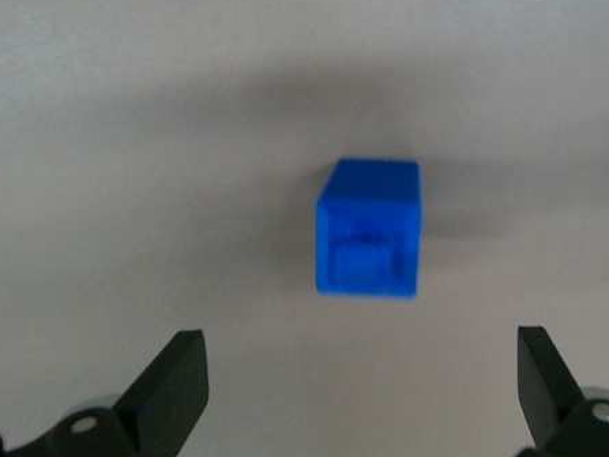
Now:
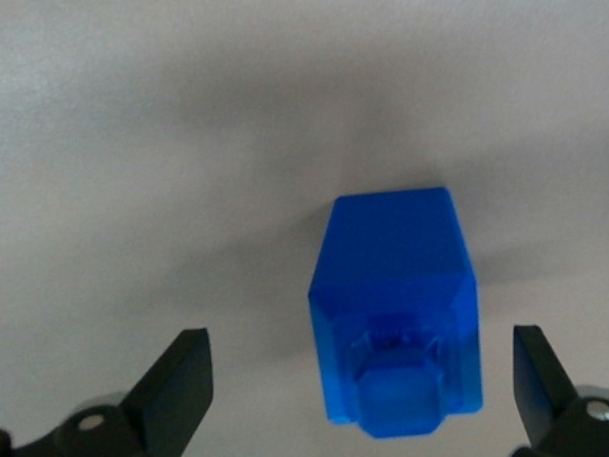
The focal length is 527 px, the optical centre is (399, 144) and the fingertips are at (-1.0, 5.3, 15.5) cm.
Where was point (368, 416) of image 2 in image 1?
[343, 279]
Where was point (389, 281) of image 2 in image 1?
[367, 203]
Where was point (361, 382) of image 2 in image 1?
[342, 254]
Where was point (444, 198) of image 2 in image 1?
[415, 168]
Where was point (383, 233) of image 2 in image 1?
[368, 182]
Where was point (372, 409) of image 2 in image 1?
[346, 274]
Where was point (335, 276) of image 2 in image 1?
[336, 194]
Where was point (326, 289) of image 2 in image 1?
[329, 200]
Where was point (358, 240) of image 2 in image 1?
[350, 183]
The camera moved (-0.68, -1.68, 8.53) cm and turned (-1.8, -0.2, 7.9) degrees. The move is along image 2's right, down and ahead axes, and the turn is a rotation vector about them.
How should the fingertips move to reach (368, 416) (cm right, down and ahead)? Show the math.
In image 1: (343, 279)
Lens distortion: small
Without the rotation = (343, 279) rotated by (1.8, 0.2, -7.9) degrees = (363, 268)
Disparity in y = 268 − 416 = -148 px
Pixels from centre = 268 − 144 = 124 px
Depth = (focal length × move down − pixels from centre × move ahead) / disparity = (527 × (-1.68) − 124 × 8.53) / (-148) = (-885.36 − 1057.72) / (-148) = -1943.08 / (-148) = 13.1 cm
Right of the camera = (x − centre x) × depth / focal length = (368 − 399) × 13.1 / 527 = -0.8 cm
Down from the camera = (y − centre y) × depth / focal length = (416 − 144) × 13.1 / 527 = 6.8 cm
From the fingertips = (right, down, depth) − fingertips = (-0.8, 6.8, 13.1) − (-1.0, 5.3, 15.5) = (0.2, 1.5, -2.4) cm
Between the fingers? maybe
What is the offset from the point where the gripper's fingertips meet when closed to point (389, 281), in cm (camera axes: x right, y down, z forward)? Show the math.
In image 1: (367, 203)
Lens distortion: small
Without the rotation = (367, 203) rotated by (1.8, 0.2, -7.9) degrees = (376, 190)
Disparity in y = 190 − 281 = -91 px
Pixels from centre = 190 − 144 = 46 px
Depth = (focal length × move down − pixels from centre × move ahead) / disparity = (527 × (-1.68) − 46 × 8.53) / (-91) = (-885.36 − 392.38) / (-91) = -1277.74 / (-91) = 14.0 cm
Right of the camera = (x − centre x) × depth / focal length = (389 − 399) × 14.0 / 527 = -0.3 cm
Down from the camera = (y − centre y) × depth / focal length = (281 − 144) × 14.0 / 527 = 3.6 cm
From the fingertips = (right, down, depth) − fingertips = (-0.3, 3.6, 14.0) − (-1.0, 5.3, 15.5) = (0.7, -1.7, -1.5) cm
Between the fingers? maybe
